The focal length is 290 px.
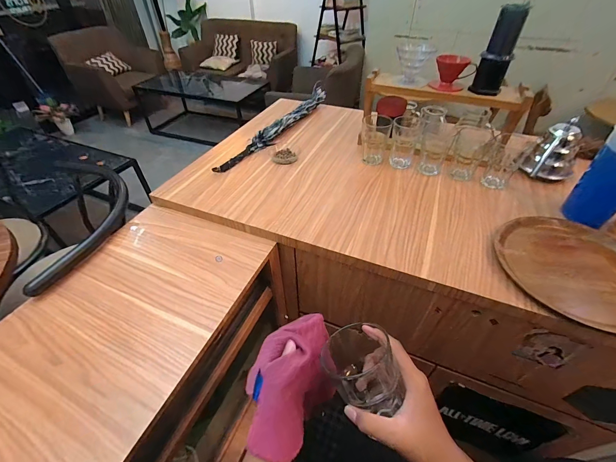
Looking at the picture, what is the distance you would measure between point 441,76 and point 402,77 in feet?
0.368

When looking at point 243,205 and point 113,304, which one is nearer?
point 113,304

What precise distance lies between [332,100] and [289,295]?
1879 mm

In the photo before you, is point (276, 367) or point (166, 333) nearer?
point (276, 367)

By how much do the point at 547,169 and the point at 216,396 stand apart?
45.00 inches

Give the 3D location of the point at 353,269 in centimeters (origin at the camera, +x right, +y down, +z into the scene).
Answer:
(10.3, 8.8, 65.3)

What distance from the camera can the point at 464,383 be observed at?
761mm

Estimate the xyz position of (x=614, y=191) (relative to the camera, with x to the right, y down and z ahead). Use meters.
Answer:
(0.678, -0.088, 0.635)

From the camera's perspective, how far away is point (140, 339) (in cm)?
53.1

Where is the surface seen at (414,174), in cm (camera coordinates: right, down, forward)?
(31.8, -16.8, 85.8)

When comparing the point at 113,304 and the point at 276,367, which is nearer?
the point at 276,367

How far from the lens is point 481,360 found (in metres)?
0.687

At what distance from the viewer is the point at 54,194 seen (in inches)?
65.24

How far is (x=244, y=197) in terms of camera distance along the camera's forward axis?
2.554ft

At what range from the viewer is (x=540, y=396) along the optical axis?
67.2 centimetres

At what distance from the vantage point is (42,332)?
0.537m

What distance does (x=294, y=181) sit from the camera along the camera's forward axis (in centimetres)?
83.5

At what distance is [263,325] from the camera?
0.942 metres

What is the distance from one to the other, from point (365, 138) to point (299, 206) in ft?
1.071

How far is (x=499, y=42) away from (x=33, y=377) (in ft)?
4.017

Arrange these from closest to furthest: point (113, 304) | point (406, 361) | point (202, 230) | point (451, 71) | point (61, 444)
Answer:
1. point (406, 361)
2. point (61, 444)
3. point (113, 304)
4. point (202, 230)
5. point (451, 71)

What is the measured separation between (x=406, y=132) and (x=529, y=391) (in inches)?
29.31

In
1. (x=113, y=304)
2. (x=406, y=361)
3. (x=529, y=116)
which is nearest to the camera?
(x=406, y=361)
